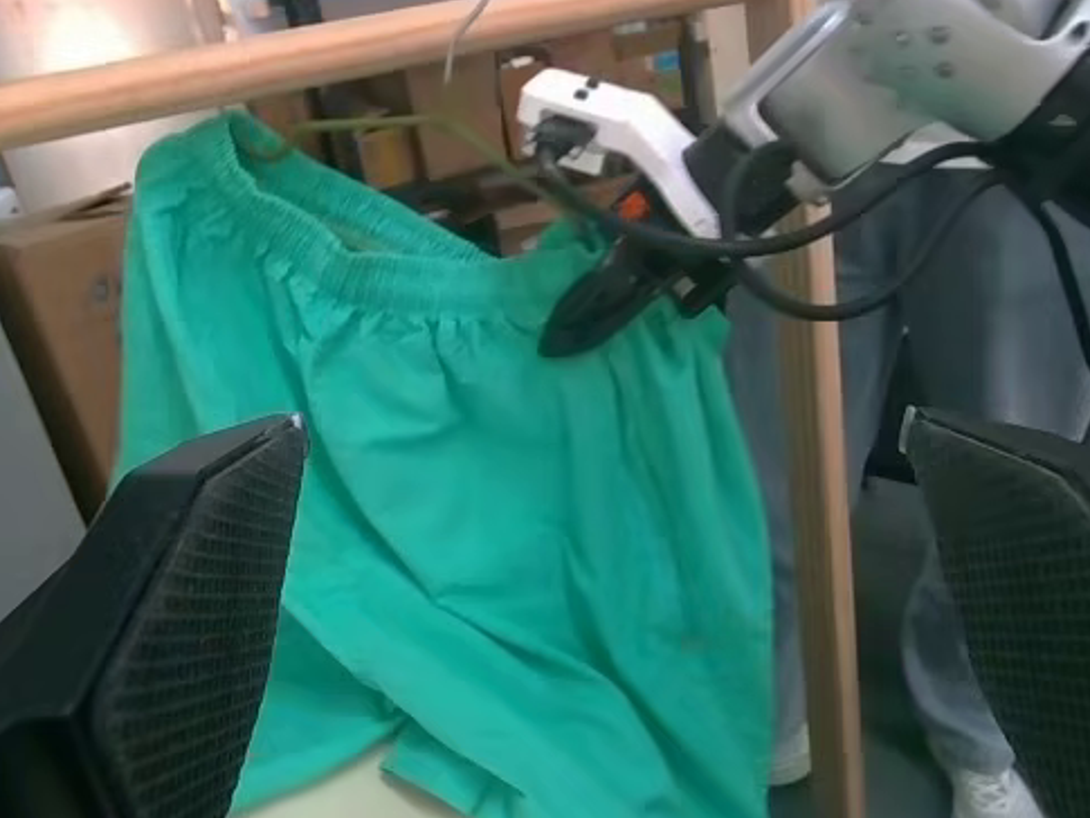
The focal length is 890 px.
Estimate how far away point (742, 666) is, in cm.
39.6
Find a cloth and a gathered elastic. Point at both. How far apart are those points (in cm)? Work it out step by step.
Cloth: pixel (529, 603), depth ≈ 41.4 cm
Gathered elastic: pixel (300, 216), depth ≈ 39.9 cm
Difference across the image ≈ 20.6 cm
Depth difference = 41.4 − 39.9 = 1.5 cm
Total distance = √(difference across the image² + depth difference²) = √(20.6² + 1.5²) = 20.7 cm
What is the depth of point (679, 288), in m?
0.372
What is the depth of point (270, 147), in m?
0.404
